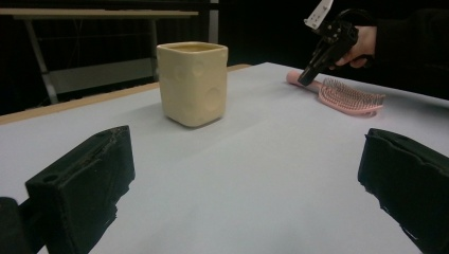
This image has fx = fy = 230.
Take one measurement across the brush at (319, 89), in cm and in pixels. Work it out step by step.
Physical span ≈ 21.1 cm
Endpoints: (286, 79), (379, 108)
Apparent span = √((379 - 286)² + (108 - 79)²) = 97 px
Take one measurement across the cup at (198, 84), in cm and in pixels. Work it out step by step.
Physical span ≈ 9.8 cm
Endpoints: (159, 84), (226, 84)
Apparent span = 226 - 159 = 67 px
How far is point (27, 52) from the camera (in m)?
1.394
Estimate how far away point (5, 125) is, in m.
0.329
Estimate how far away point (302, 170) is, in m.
0.261
